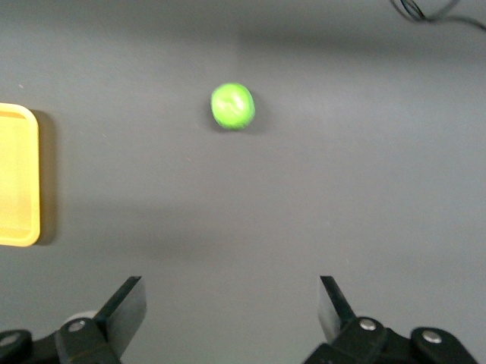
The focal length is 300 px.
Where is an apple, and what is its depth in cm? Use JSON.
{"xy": [231, 105], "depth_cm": 46.3}
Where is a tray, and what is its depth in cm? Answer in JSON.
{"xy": [17, 176], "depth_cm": 55.7}
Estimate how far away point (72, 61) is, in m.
0.521
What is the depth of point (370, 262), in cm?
57.1
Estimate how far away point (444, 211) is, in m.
0.552
